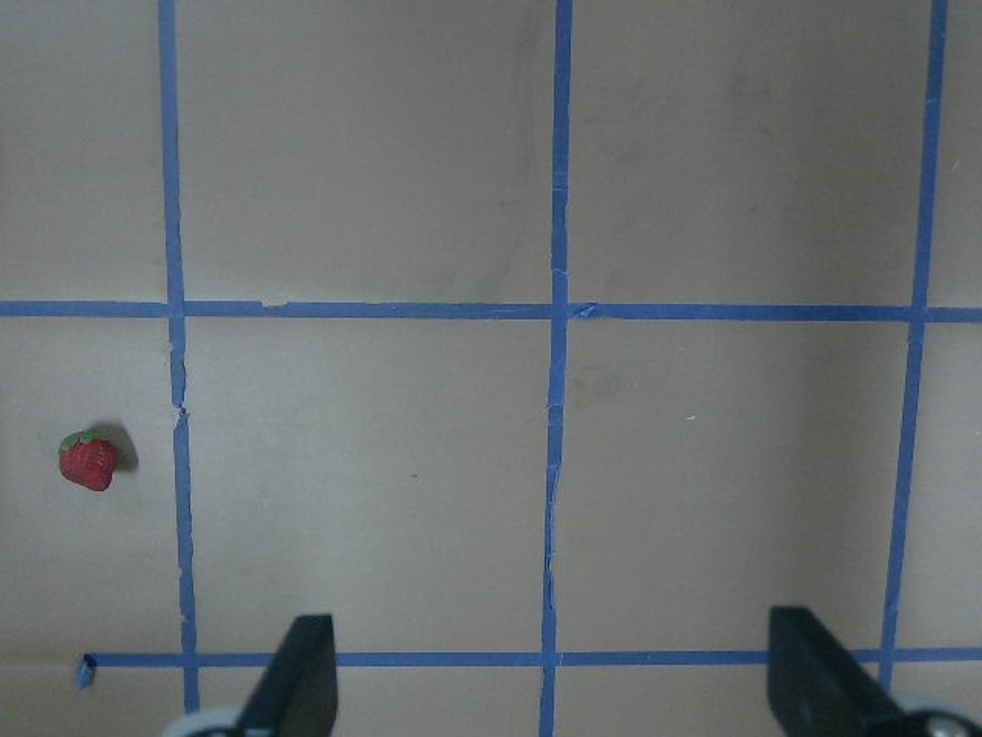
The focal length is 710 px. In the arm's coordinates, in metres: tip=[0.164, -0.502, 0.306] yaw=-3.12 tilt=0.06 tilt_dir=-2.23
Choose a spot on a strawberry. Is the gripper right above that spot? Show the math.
Strawberry: pixel (86, 456)
Going straight down, the gripper lands at: (500, 431)
Error right in the picture: about -0.252 m
Error up in the picture: about -0.005 m
Picture right, in the arm's axes = (cos(yaw), sin(yaw)) = (cos(-3.12), sin(-3.12)) = (-1.000, -0.022)
Picture up, in the arm's axes = (-sin(yaw), cos(yaw)) = (0.022, -1.000)
Move = error right * picture right + error up * picture up = -0.252 * (-1.000, -0.022) + (-0.005) * (0.022, -1.000) = (0.252, 0.011) m
Goal = tip + move = (0.164, -0.502) + (0.252, 0.011) = (0.416, -0.491) m
Length of the move = sqrt(0.252^2 + 0.011^2) = 0.252 m
Lined up (within 0.02 m)? 0.252 >= 0.02, so no
